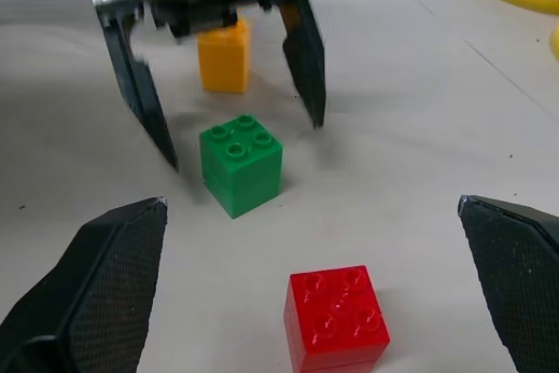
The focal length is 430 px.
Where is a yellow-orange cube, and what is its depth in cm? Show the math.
Position in the image: (222, 49)
Edge pixels: (198, 58), (249, 56)
Size in the image = √((249 − 198)² + (58 − 56)²) = 51 px
Physical size ≈ 3.1 cm
Distance from the camera = focal length × physical size ÷ size in the image = 430 × 3.1 ÷ 51 = 26.1 cm
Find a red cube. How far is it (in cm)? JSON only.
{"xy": [337, 334], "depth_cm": 13.5}
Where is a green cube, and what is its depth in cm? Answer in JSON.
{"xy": [239, 153], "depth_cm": 19.3}
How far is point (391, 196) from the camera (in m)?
0.228
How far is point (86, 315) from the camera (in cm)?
6.0
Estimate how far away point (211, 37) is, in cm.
25.0
